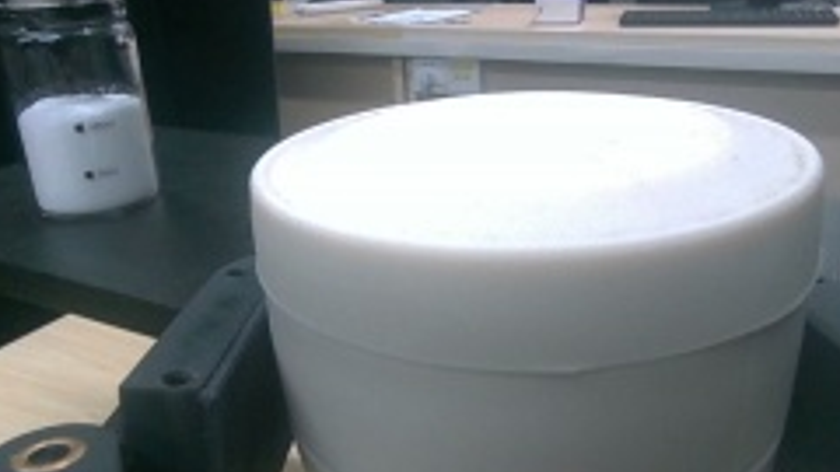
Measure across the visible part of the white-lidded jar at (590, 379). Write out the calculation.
Actual size ~ 4.9 cm
Edges: (285, 379), (792, 379)
Apparent size = 792 - 285 = 507 px
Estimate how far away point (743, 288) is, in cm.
6.2
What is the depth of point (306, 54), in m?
1.772
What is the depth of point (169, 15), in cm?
149.7
